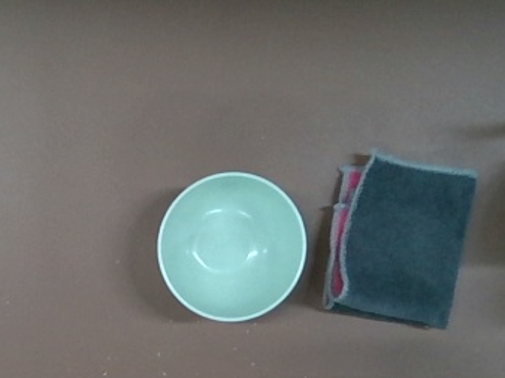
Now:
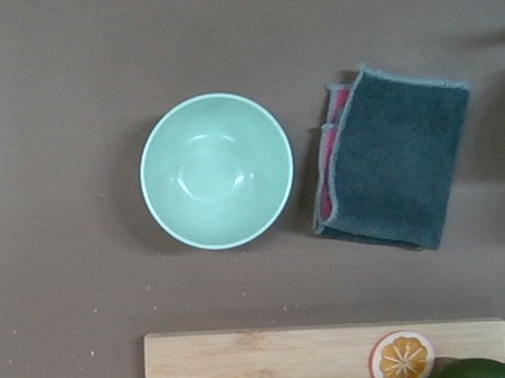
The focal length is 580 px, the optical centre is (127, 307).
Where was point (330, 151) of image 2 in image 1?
[342, 230]
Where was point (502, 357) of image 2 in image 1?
out of view
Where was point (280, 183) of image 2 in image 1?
[293, 258]
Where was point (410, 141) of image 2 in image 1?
[419, 223]
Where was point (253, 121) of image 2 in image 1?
[268, 200]
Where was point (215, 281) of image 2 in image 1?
[225, 351]
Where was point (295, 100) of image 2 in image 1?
[308, 180]
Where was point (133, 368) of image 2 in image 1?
out of view
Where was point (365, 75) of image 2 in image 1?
[376, 159]
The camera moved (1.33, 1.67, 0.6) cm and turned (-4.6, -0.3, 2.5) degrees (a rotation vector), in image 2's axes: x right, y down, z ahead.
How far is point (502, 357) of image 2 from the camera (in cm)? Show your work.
Match in image 1: out of view, so can't triangulate
Depth by eye: about 52.3 cm
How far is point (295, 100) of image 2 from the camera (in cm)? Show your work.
Match in image 1: (308, 180)
Lens distortion: small
Corrected for the turn = (308, 180) rotated by (4.6, 0.3, -2.5) degrees = (308, 122)
Shift in y = 122 - 100 = 22 px
Pixels from centre = 122 - 307 = -185 px
Depth = (focal length * move down - pixels from centre * move ahead) / shift = (580 * 1.67 - (-185) * 0.6) / 22 = (968.6 - (-111)) / 22 = 1079.6 / 22 = 49.1 cm
